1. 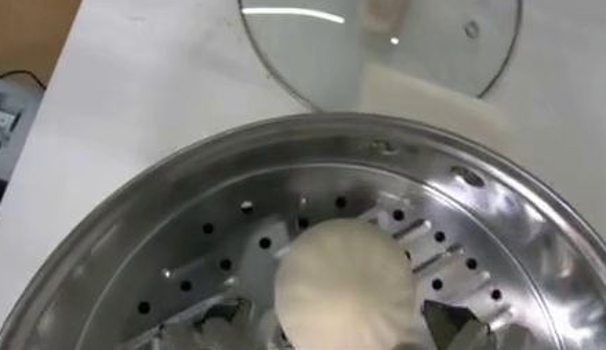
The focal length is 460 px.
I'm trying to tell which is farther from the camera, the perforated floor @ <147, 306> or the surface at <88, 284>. the perforated floor @ <147, 306>
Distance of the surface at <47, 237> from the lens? 39.7 cm
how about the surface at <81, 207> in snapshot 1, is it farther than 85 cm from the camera no
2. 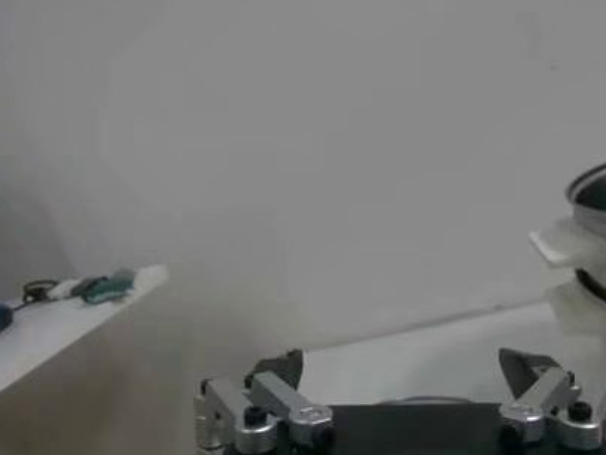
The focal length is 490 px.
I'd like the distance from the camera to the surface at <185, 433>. 90.0 cm
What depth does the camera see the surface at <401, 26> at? 65.8 cm
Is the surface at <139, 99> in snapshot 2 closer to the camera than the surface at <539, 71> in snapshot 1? no
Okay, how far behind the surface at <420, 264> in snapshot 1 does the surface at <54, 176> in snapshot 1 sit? 14.8 cm
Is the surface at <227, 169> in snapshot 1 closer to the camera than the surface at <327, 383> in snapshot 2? yes
